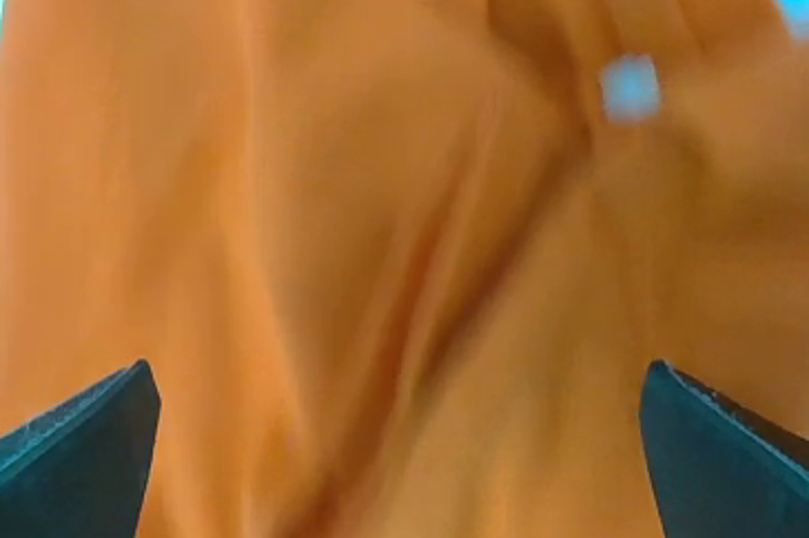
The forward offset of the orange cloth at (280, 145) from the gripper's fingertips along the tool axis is 0.051 meters.
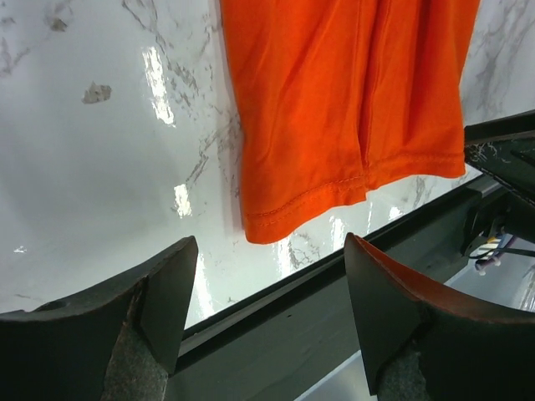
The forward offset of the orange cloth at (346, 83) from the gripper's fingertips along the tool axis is 0.089 meters.
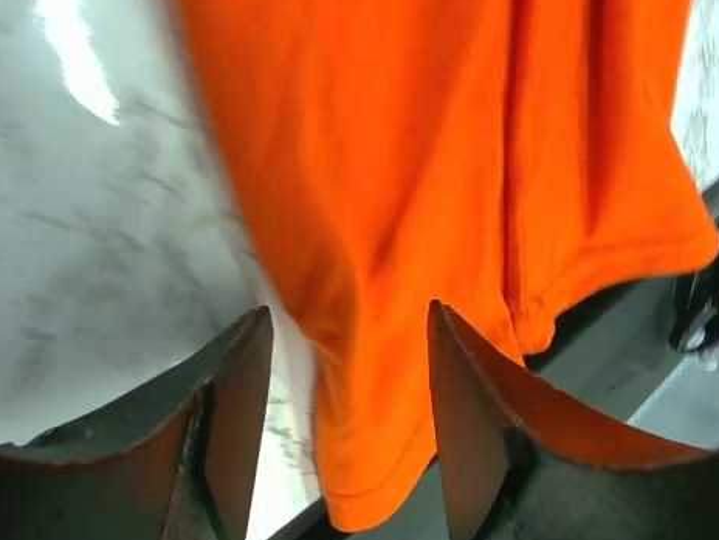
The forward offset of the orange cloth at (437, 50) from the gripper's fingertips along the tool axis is 0.054 meters.
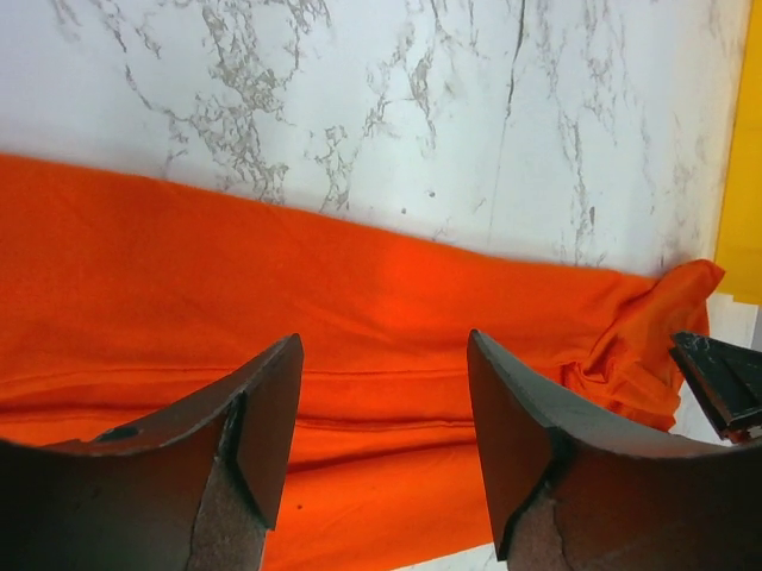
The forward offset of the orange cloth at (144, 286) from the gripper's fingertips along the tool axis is 0.043 meters.
